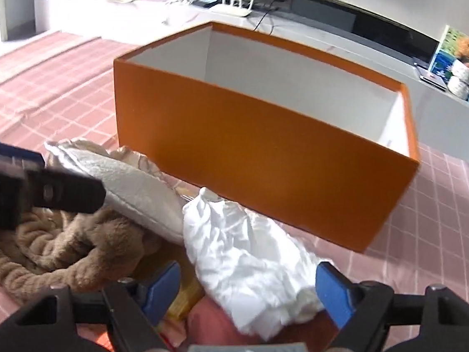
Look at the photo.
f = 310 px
Q: Could the gripper sweep through the whole right half of the photo and hit the brown knotted plush?
A: no
Q: If you stood in front of the camera looking at it, would the brown knotted plush be on your right?
A: yes
